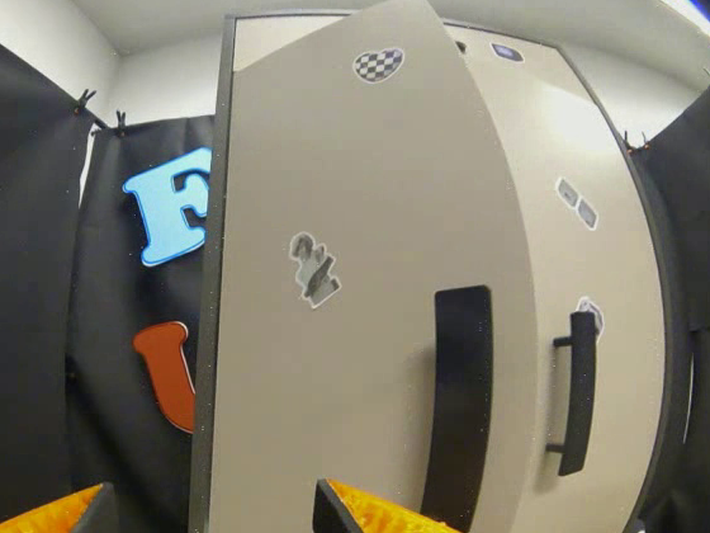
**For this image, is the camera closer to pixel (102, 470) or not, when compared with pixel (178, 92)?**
yes

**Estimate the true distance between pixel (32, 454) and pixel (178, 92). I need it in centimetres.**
190.8 cm

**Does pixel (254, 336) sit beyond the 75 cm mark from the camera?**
no

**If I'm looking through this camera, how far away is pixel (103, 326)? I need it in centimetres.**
88.5 cm

